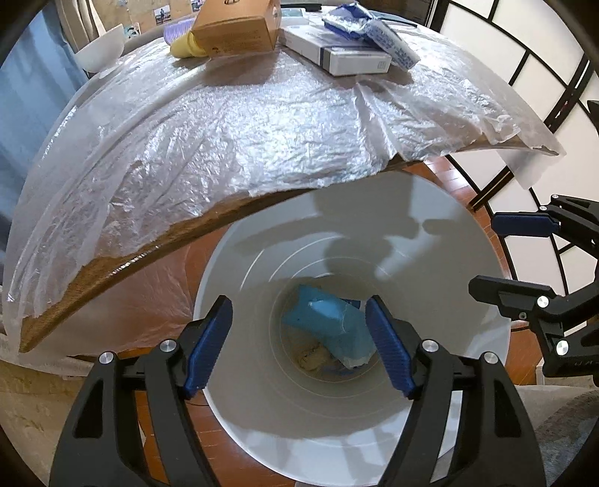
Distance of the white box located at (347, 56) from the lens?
around 10.9 cm
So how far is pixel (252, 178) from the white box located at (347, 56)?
around 10.9 cm
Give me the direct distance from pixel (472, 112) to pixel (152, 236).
around 22.5 cm
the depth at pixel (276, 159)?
around 9.3 cm
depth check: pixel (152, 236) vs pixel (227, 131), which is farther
pixel (227, 131)
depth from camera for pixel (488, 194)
around 91.9 cm
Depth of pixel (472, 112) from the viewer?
around 11.9 cm
